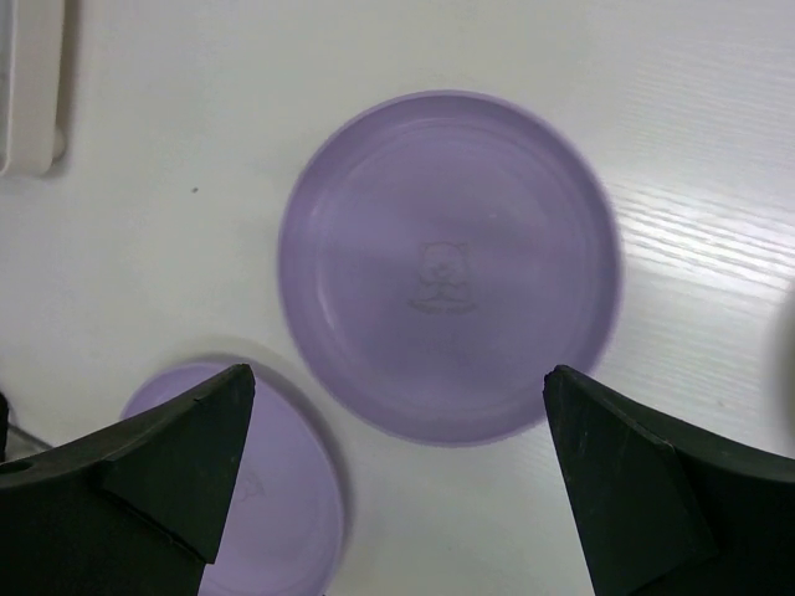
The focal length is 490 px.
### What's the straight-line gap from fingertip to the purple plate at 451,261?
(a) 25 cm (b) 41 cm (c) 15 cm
(c)

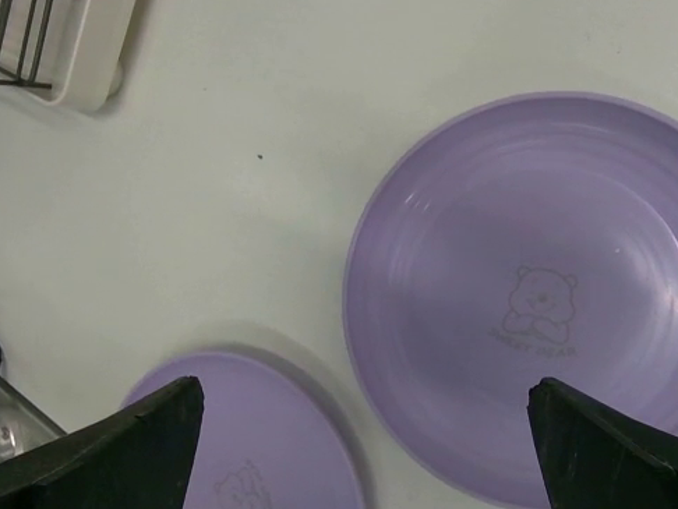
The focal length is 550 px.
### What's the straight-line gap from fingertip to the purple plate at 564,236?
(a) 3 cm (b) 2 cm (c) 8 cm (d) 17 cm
(d)

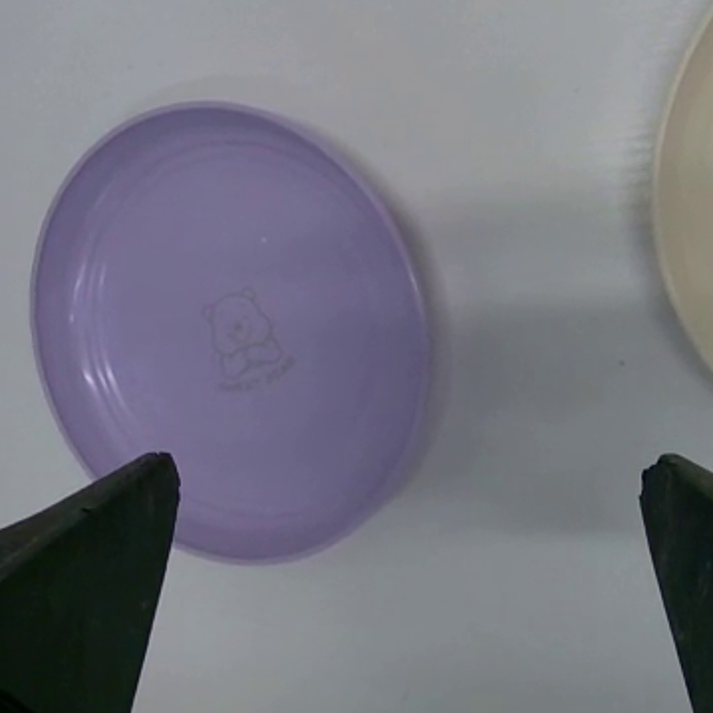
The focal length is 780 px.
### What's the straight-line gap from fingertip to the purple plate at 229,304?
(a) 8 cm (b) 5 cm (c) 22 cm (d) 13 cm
(c)

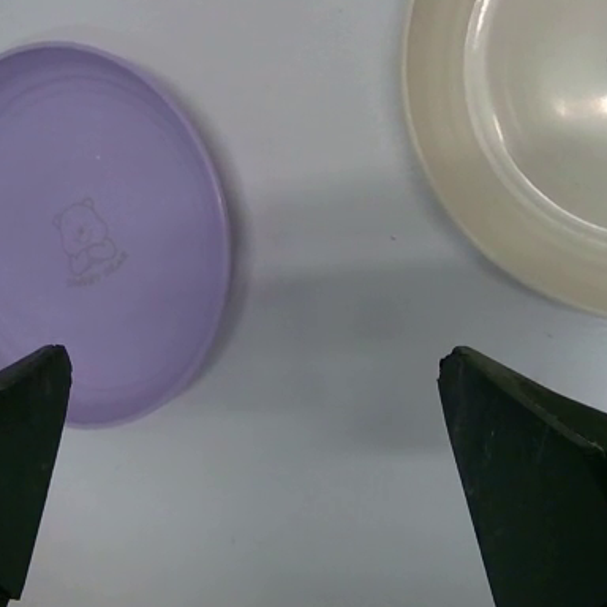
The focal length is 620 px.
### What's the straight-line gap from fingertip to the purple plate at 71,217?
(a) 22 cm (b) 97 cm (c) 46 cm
(a)

